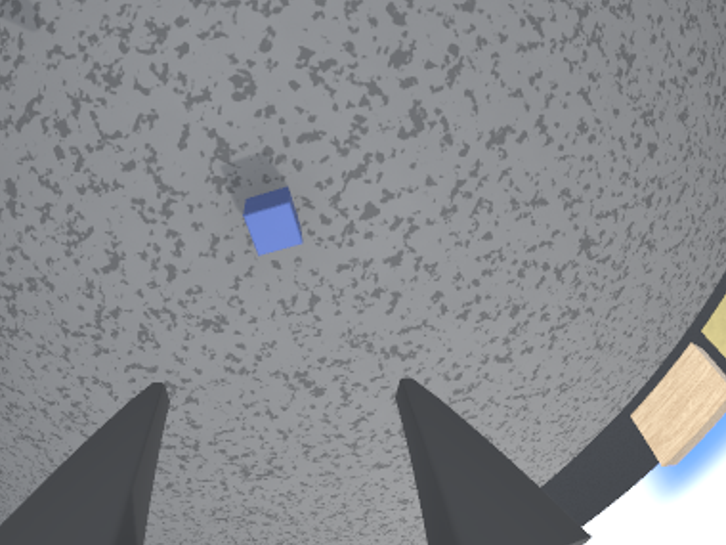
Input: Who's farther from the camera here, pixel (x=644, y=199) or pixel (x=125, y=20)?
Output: Pixel (x=644, y=199)
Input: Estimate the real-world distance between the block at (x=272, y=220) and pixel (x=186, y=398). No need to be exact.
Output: 0.15m
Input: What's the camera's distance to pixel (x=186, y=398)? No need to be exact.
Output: 0.25m
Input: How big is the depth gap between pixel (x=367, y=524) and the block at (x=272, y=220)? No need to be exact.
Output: 0.22m
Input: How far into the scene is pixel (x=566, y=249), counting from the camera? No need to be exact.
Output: 0.24m
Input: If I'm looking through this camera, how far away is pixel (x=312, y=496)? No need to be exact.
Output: 0.34m
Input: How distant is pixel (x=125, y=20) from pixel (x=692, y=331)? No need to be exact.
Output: 2.81m
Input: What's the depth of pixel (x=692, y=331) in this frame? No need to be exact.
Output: 1.93m
